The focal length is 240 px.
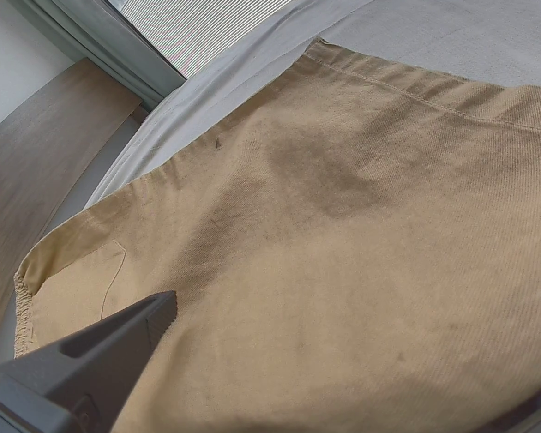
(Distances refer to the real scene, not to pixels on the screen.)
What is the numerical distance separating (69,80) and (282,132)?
4.038 feet

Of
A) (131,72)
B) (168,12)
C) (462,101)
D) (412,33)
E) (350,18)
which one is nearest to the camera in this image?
(462,101)

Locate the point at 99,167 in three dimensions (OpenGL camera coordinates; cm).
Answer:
(-71.0, 17.8, -84.9)

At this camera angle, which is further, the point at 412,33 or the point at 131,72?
the point at 131,72

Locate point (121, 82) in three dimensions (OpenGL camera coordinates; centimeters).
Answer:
(-75.3, 63.3, -94.5)

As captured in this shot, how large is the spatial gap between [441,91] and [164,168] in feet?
0.766

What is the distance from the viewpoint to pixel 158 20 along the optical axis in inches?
31.02

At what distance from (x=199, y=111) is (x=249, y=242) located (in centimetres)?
33.2

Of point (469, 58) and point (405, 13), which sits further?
point (405, 13)

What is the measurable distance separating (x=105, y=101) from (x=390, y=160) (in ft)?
4.151

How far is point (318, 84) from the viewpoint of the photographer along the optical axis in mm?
162

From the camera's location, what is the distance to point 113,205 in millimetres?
226

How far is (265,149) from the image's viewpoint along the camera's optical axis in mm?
151

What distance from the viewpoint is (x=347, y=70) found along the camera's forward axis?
144 mm

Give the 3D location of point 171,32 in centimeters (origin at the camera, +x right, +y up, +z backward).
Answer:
(-46.5, 81.6, -83.5)

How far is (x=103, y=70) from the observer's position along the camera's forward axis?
0.904 metres

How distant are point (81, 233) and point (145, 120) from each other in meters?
1.033

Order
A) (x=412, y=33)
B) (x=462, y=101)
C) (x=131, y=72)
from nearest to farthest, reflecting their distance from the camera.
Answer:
(x=462, y=101) < (x=412, y=33) < (x=131, y=72)

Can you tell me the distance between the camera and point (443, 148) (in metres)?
0.077

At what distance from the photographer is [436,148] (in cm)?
7.9

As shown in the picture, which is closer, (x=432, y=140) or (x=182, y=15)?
(x=432, y=140)

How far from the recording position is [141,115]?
1.060m

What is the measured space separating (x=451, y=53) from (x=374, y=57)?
54 mm
